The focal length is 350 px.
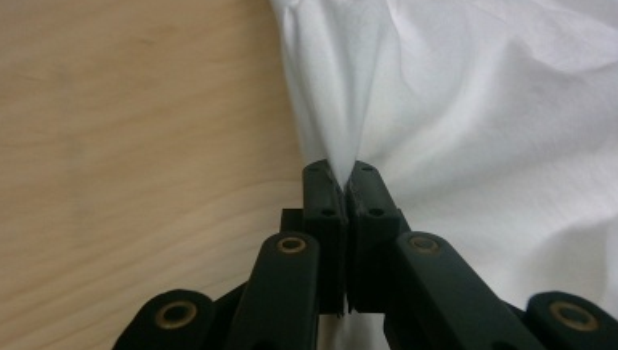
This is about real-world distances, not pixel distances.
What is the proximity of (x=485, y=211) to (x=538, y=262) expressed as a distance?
29mm

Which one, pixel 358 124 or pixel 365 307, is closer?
pixel 365 307

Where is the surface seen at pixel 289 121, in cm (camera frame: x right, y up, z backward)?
(-1.1, 3.0, -19.6)

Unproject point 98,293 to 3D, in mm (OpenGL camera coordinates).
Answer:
(-97, -55, -158)

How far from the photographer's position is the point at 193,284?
155 mm

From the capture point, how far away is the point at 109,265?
0.539ft

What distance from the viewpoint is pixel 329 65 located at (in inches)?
6.62

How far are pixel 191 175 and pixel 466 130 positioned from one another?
0.143m

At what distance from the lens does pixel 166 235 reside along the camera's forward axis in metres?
0.169

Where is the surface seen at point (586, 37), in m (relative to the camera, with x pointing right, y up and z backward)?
(0.154, 0.076, -0.195)

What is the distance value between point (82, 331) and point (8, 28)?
26.6cm

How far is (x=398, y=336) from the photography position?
0.238 ft

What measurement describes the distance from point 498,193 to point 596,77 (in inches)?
3.34

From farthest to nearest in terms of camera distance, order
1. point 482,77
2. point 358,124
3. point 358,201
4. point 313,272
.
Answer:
point 482,77 → point 358,124 → point 358,201 → point 313,272

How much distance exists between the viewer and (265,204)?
0.172m

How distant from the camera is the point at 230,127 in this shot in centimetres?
19.8

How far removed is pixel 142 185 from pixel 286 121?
85mm

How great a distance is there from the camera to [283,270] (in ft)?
0.215

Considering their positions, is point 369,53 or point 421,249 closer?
point 421,249

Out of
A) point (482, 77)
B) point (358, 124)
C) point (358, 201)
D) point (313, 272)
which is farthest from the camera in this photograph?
point (482, 77)

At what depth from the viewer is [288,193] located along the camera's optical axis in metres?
0.174

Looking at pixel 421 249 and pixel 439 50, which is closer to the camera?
pixel 421 249

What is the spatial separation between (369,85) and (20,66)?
25.3 centimetres
